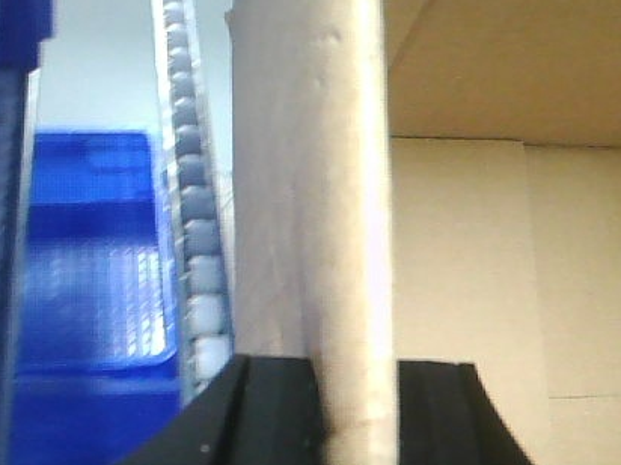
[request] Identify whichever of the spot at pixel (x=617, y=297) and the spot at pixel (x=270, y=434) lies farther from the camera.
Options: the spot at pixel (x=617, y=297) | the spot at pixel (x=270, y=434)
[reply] the spot at pixel (x=617, y=297)
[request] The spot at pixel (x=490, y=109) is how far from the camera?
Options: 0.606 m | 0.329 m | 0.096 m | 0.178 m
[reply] 0.329 m
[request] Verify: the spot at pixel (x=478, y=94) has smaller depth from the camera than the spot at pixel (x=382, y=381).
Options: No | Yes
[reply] No
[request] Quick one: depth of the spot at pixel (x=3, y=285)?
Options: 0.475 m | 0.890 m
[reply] 0.475 m
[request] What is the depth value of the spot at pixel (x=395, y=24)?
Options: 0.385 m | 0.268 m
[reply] 0.268 m
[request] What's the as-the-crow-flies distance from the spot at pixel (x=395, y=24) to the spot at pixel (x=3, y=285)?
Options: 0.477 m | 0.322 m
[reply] 0.322 m
